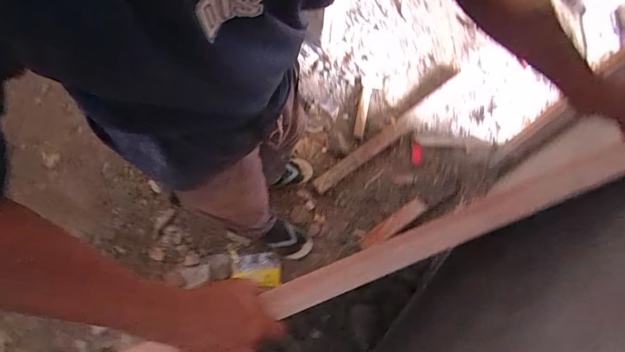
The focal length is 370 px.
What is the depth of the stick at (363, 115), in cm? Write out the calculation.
Edge pixels: (367, 86), (357, 138)
Actual span ≈ 20.6 cm
Apparent span = √((367 − 357)² + (138 − 86)²) = 53 px
Distance = focal length × actual span / apparent span = 370 × 20.6 / 53 = 143.8 cm
